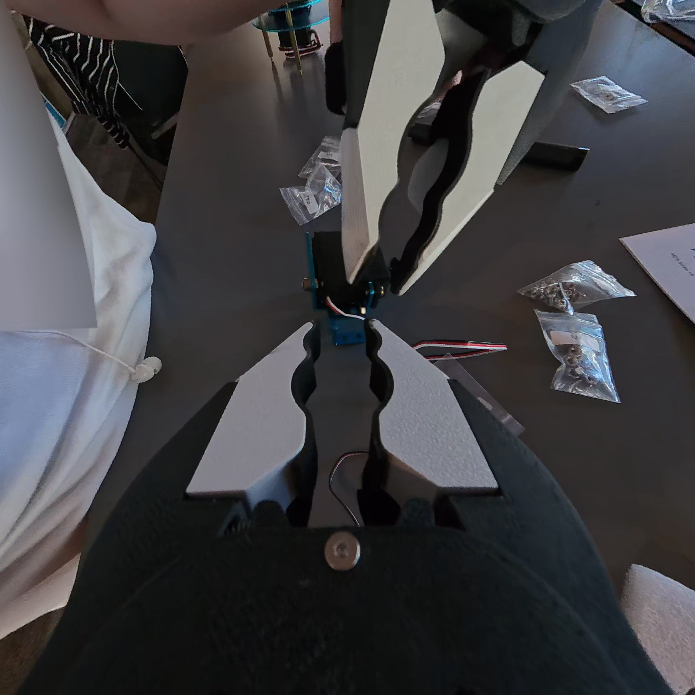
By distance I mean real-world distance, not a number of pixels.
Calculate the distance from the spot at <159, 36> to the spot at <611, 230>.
about 39.5 centimetres
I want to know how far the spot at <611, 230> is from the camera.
about 22.4 centimetres
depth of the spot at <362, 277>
about 15.8 centimetres
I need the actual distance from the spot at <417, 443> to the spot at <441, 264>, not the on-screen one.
about 18.9 centimetres
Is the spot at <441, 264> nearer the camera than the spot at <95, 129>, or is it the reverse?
the spot at <441, 264>
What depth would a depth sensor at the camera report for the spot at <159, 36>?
about 24.0 centimetres
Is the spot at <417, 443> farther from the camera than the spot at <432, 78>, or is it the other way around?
the spot at <432, 78>
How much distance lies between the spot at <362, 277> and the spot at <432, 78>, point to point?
about 8.2 centimetres
